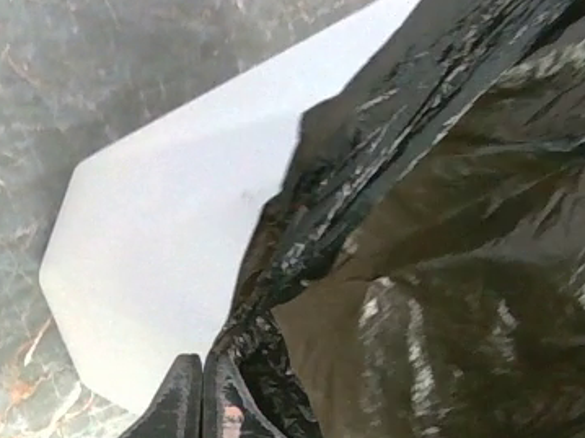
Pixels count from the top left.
### How much farther from the viewer is the point at [20, 223] than the point at [237, 165]?
3.2 inches

### What depth would a depth sensor at the camera report for the point at [69, 416]?
13.6 inches

### Is the point at [281, 21] more than 30 inches from where the picture was taken?
No

